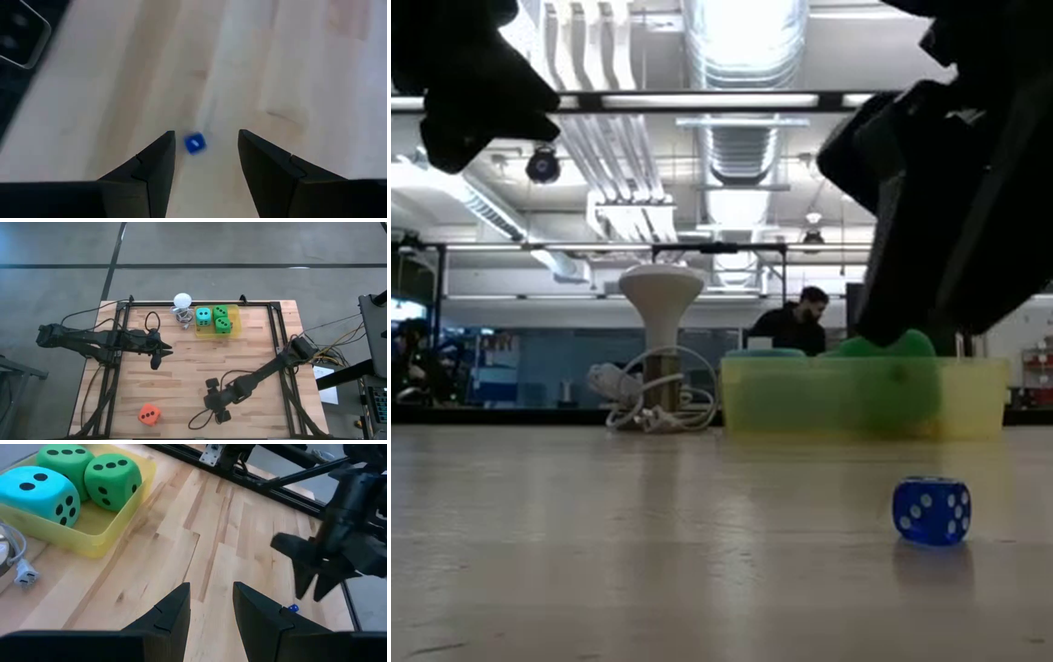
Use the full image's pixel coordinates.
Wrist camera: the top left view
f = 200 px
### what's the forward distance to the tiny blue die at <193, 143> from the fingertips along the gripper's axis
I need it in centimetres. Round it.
3cm forward.

